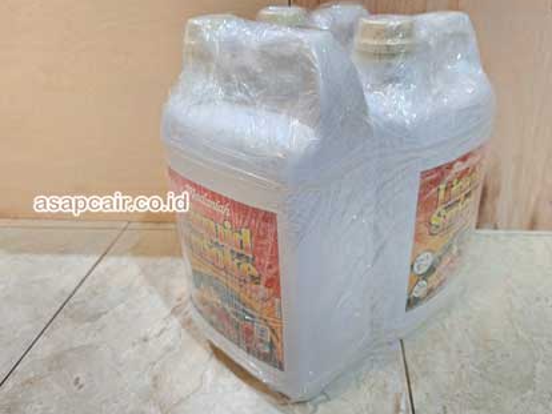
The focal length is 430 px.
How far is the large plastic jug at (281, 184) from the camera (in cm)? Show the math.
Opposite edges: (267, 22), (288, 396)
Real span ~ 36.0 cm
Apparent span = sqrt((288 - 267)**2 + (396 - 22)**2) = 375 px
Distance from the camera = focal length * real span / apparent span = 430 * 36.0 / 375 = 41.3 cm
